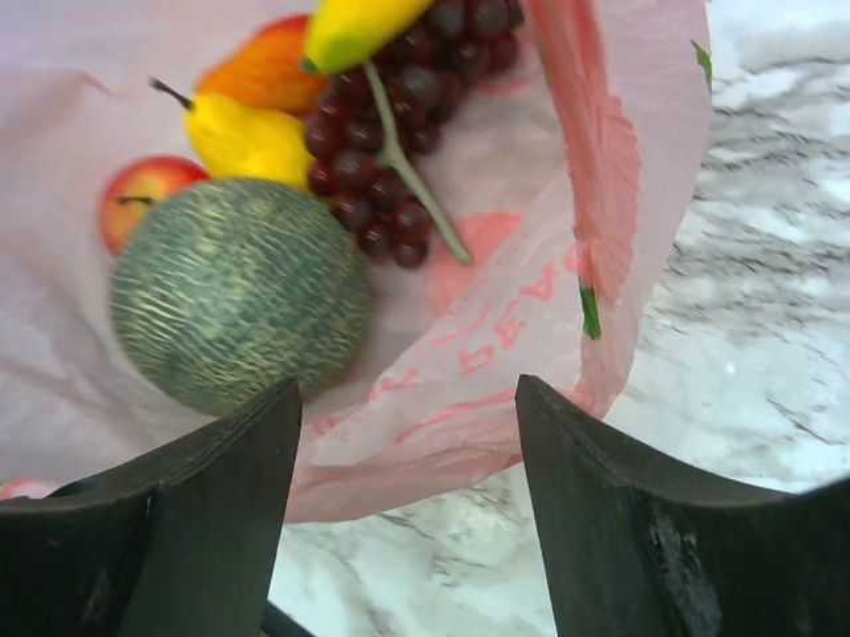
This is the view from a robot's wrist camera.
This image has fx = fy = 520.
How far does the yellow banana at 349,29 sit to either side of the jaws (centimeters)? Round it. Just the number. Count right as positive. -3
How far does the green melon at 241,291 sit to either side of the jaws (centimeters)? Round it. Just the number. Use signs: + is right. -7
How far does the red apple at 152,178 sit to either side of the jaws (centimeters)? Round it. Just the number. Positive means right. -16
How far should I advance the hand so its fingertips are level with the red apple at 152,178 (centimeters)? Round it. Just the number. 18
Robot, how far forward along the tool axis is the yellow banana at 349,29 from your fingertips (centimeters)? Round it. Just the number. 16
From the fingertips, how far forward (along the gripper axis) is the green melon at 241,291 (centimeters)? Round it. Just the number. 6
